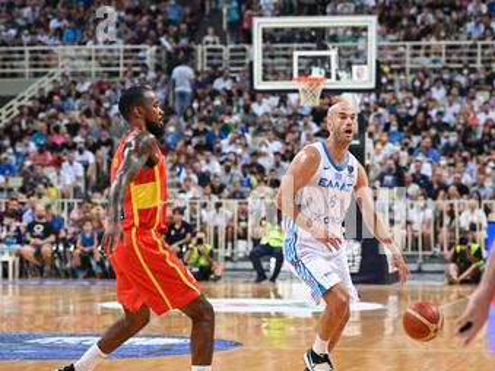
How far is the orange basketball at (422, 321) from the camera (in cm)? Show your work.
Edges: (401, 321), (443, 321)
Physical size ≈ 24.6 cm
Apparent size = 443 - 401 = 42 px
Focal length ≈ 1080 px
Depth = focal length * physical size / apparent size = 1080 * 24.6 / 42 = 632.6 cm
